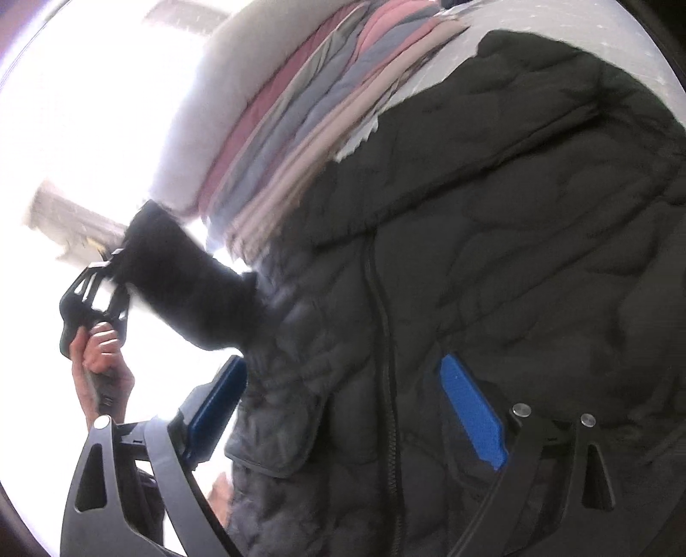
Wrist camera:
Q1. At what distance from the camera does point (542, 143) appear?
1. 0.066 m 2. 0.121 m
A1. 2. 0.121 m

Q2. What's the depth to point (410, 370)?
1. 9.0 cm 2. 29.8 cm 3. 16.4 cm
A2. 3. 16.4 cm

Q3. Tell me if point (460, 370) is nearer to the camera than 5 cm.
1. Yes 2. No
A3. 2. No

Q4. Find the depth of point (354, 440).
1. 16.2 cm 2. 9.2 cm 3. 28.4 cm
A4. 1. 16.2 cm

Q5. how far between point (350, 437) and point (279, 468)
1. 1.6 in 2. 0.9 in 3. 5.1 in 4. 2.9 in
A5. 4. 2.9 in

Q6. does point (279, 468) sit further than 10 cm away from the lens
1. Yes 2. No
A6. 1. Yes

